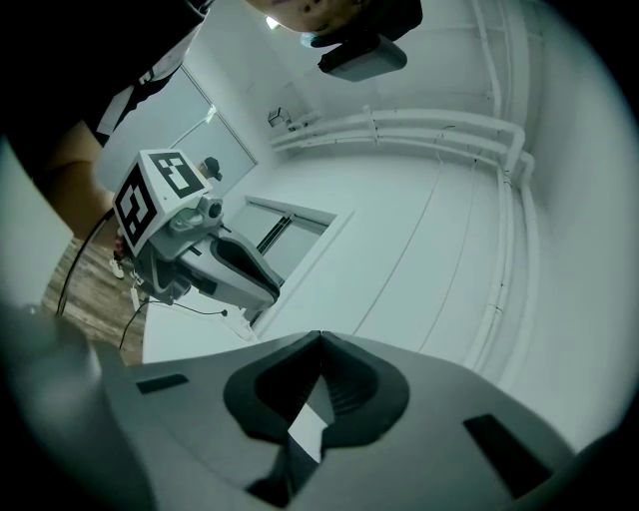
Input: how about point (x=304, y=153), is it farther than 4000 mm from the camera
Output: No
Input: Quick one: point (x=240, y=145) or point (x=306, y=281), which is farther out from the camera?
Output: point (x=240, y=145)
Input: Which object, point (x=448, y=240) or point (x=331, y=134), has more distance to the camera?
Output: point (x=331, y=134)
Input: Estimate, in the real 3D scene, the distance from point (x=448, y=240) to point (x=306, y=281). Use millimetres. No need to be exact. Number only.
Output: 932
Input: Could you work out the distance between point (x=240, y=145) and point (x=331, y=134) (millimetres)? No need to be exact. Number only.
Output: 1568
